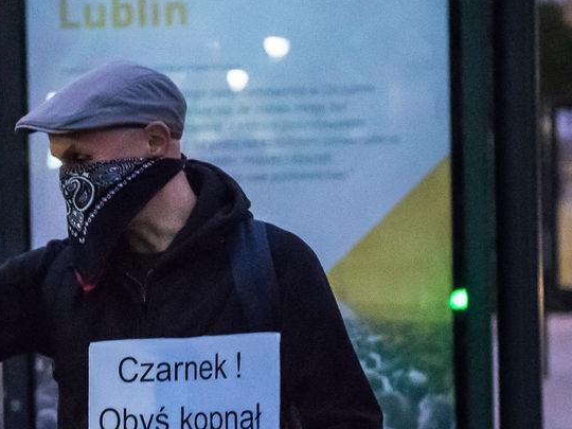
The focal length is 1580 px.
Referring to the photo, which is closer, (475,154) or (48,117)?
(48,117)

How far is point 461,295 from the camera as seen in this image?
406cm

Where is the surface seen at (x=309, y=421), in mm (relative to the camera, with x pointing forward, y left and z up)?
(2763, -42, -360)

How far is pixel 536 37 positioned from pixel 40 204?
52.3 inches

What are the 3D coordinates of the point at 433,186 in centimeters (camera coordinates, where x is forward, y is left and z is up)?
(407, -37, 7)

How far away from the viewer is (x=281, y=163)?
4.06m

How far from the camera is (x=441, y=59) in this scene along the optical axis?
4073 millimetres

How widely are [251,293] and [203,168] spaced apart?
256 mm

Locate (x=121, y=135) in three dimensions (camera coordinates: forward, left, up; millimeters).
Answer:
(2746, 286, 138)

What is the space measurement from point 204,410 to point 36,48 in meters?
1.60

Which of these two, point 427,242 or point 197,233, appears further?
point 427,242

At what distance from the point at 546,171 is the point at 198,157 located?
12.1 meters

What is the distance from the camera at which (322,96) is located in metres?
4.07

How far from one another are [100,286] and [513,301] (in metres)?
1.49

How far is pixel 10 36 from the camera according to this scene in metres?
4.03

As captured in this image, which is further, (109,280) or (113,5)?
(113,5)

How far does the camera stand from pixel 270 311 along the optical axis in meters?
2.72

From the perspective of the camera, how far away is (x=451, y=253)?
4.07 meters

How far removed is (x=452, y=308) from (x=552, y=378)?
13.0m

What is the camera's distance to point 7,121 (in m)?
4.01

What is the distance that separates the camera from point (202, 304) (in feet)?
8.94
